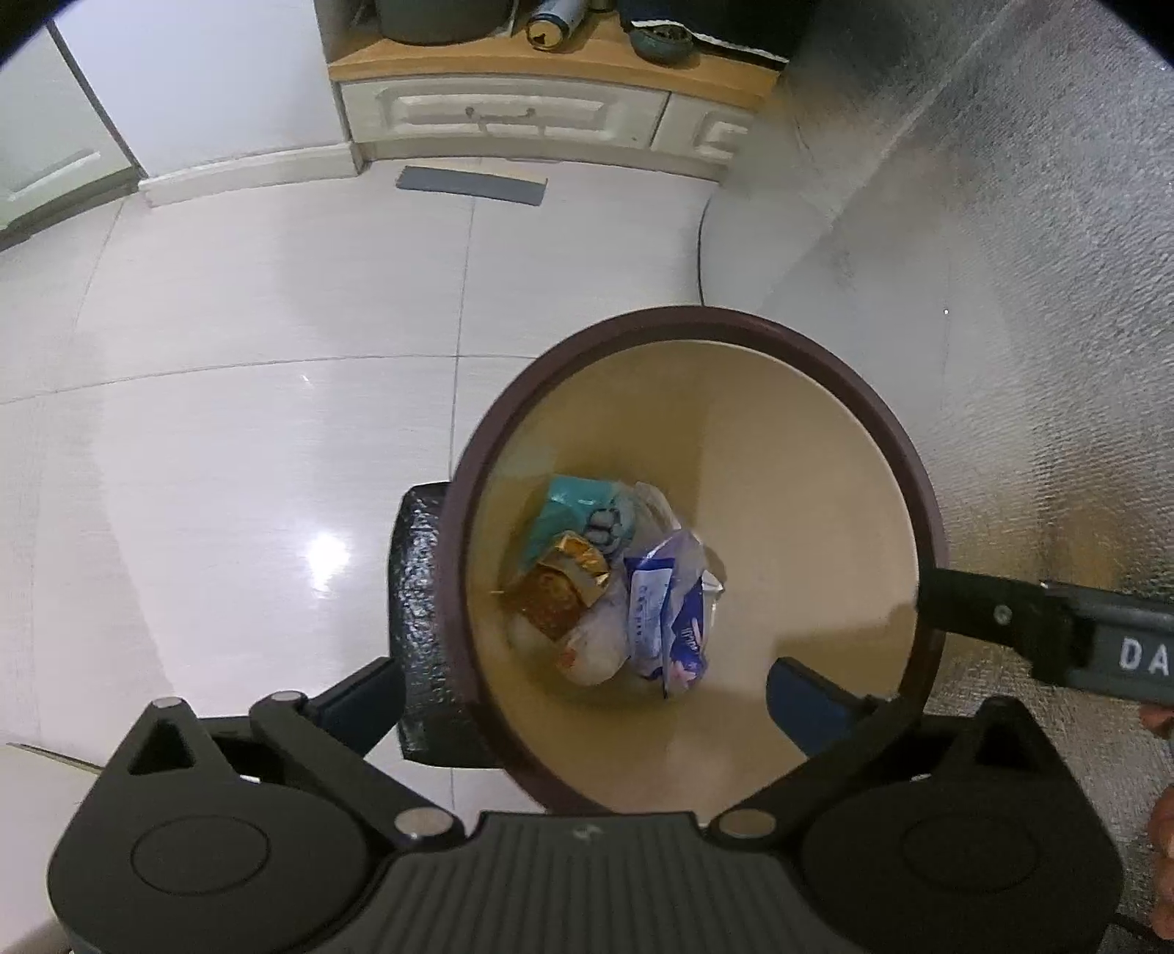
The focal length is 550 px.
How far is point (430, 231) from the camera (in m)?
0.719
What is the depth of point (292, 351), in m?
0.673
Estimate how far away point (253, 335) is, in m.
0.665
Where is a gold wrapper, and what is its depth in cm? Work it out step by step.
Position in the image: (564, 584)
Opposite edges: (528, 620), (594, 547)
Size in the image = sqrt((594 - 528)^2 + (620 - 547)^2) = 98 px
Actual size ≈ 7.6 cm
Distance = focal length * actual size / size in the image = 550 * 7.6 / 98 = 42.7 cm
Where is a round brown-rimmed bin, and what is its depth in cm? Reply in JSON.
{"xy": [760, 435], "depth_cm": 31.3}
